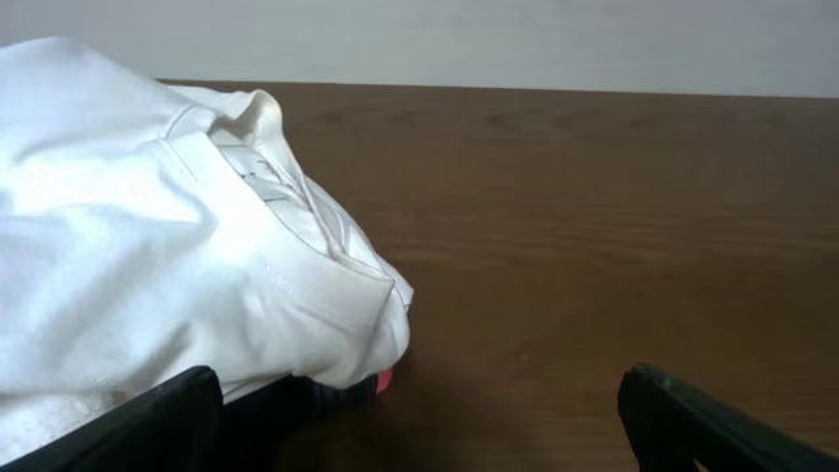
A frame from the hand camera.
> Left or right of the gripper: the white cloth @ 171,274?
Going by the photo, left.
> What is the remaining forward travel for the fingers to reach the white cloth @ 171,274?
Something like 5.4 cm.
